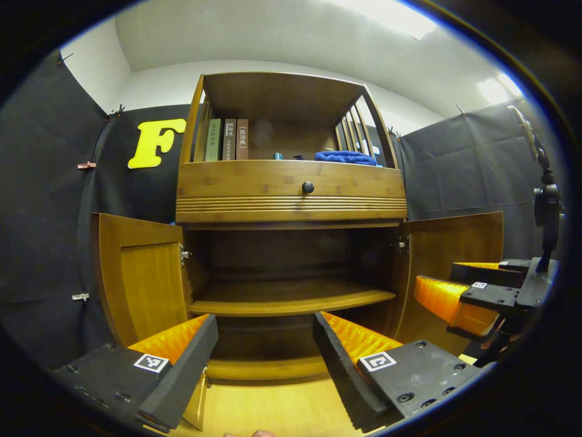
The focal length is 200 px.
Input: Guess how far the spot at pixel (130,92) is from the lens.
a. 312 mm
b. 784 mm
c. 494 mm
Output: b.
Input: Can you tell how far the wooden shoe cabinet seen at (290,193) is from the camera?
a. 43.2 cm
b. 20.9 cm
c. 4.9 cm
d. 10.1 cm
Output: a.
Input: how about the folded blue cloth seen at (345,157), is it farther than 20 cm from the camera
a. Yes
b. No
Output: a.
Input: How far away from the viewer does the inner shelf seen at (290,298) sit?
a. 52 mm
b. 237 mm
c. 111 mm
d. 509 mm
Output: d.
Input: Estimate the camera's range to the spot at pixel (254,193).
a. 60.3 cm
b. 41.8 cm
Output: b.
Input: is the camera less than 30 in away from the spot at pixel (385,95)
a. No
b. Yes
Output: a.
